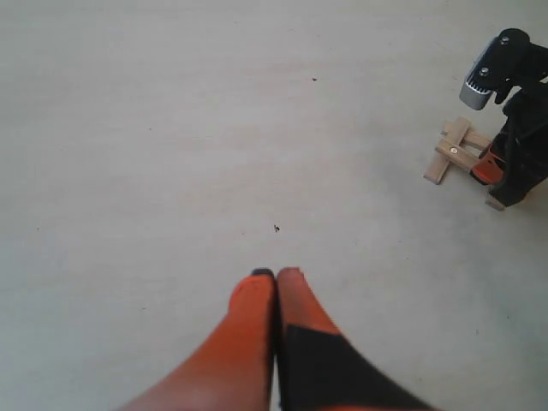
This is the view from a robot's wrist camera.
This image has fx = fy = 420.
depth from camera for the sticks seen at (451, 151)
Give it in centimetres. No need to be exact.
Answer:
50
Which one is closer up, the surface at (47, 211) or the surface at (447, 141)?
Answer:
surface at (47, 211)
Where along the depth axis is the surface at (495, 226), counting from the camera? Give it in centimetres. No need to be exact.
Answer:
47
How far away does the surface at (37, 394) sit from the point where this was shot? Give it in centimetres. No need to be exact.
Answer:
31
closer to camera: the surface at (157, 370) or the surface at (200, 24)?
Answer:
surface at (157, 370)
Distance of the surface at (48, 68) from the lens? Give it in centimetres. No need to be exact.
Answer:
50
